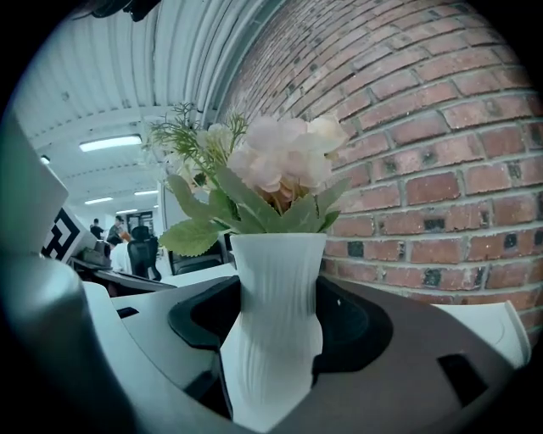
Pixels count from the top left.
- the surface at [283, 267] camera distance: 71 mm.
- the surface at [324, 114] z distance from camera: 290 mm.
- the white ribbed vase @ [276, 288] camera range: 71 mm.
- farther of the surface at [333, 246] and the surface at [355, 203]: The surface at [333, 246].
